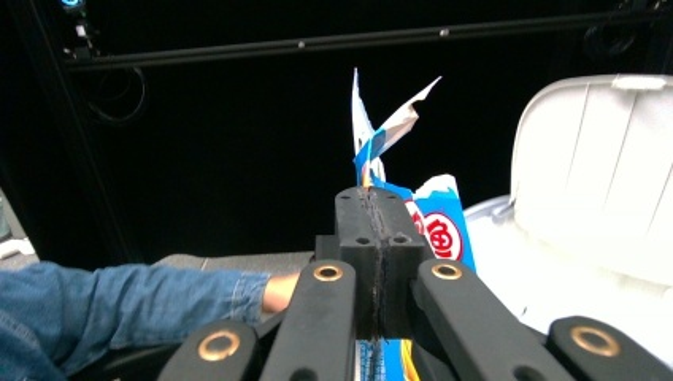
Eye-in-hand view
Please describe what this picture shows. A dark gripper is positioned in front of a torn blue and white package with red lettering, with a person's denim-sleeved arm on the left and a white container with a raised lid on the right, against a black background.
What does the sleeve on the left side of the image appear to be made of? The sleeve appears to be made of denim.
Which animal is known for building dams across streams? The beaver is known for building dams across streams.
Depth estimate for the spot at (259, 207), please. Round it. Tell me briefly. That's 1.5 metres.
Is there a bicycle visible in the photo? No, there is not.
